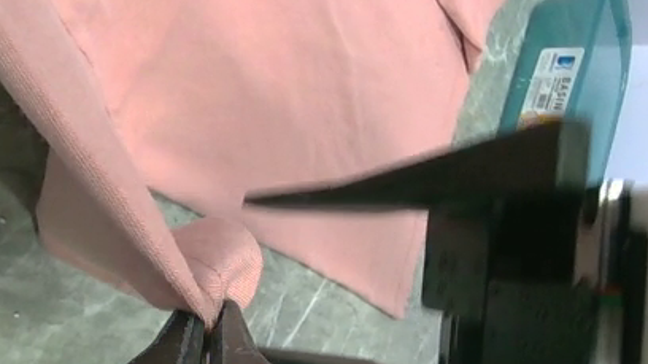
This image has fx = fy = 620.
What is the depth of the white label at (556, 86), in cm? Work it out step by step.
Actual size ≈ 4.5 cm
Endpoints: (532, 79), (570, 91)
Apparent size = √((570 − 532)² + (91 − 79)²) = 40 px
Depth = focal length × actual size / apparent size = 620 × 4.5 / 40 = 69.8 cm
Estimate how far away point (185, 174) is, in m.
0.343
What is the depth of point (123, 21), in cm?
29.1
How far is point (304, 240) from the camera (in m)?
0.451
